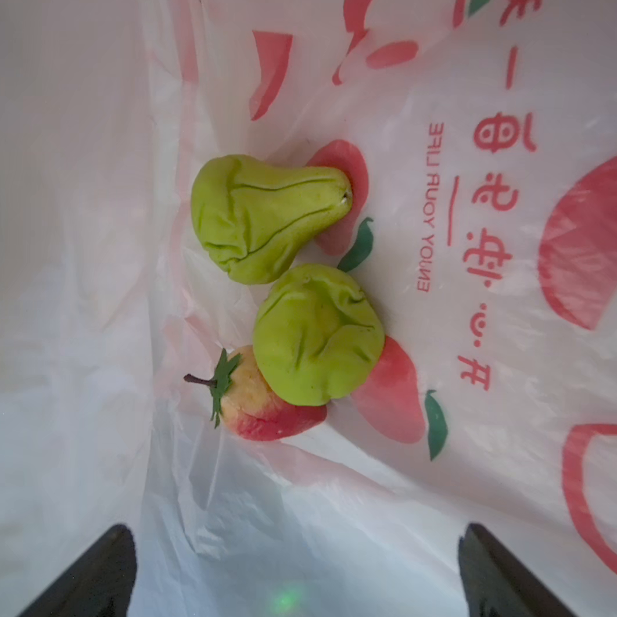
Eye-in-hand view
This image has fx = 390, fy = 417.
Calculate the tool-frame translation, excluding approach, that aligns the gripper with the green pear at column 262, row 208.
It's 13 millimeters left and 53 millimeters up in the gripper's frame.

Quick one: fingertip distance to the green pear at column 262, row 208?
My estimate: 136 millimeters.

